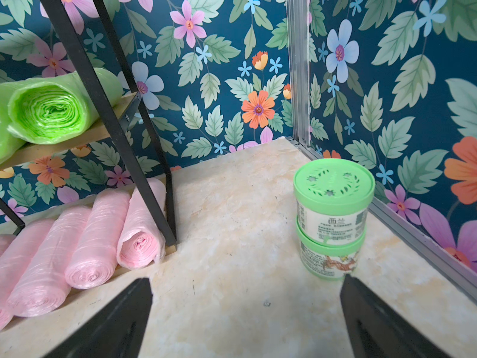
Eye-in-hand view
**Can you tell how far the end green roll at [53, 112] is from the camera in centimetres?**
17.2 cm.

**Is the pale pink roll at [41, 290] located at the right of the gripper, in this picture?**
No.

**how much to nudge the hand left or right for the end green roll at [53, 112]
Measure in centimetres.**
16.3 cm to the left.

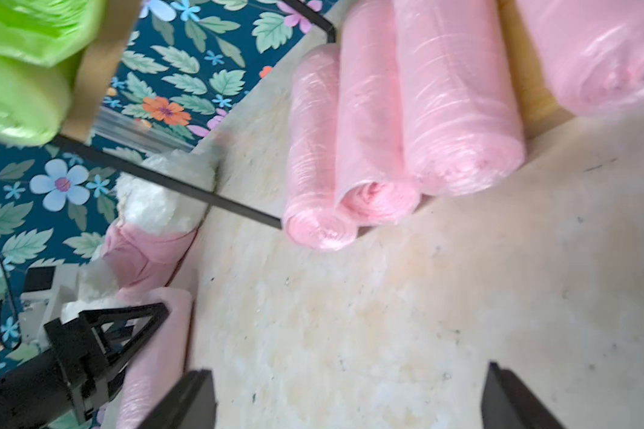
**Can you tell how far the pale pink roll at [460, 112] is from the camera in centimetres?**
15.9 cm.

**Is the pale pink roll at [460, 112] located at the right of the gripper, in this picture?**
Yes.

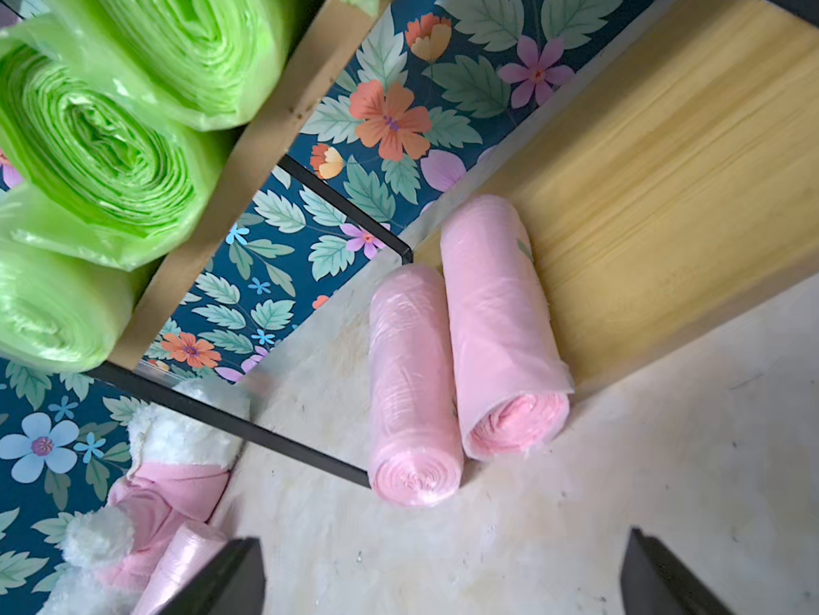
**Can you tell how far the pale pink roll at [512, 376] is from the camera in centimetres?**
18.7 cm.

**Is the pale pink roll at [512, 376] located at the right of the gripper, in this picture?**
Yes.

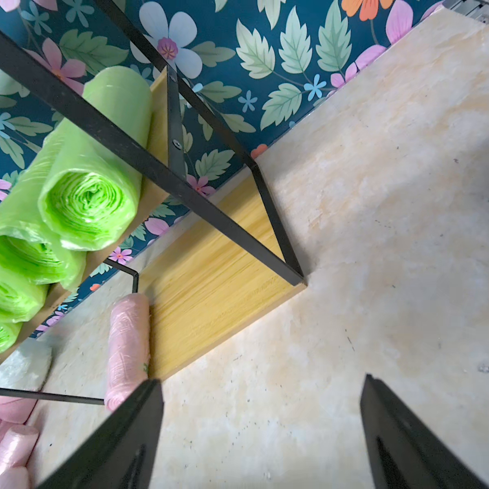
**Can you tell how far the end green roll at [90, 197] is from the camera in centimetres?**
15.4 cm.

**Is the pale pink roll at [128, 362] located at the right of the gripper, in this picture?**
No.

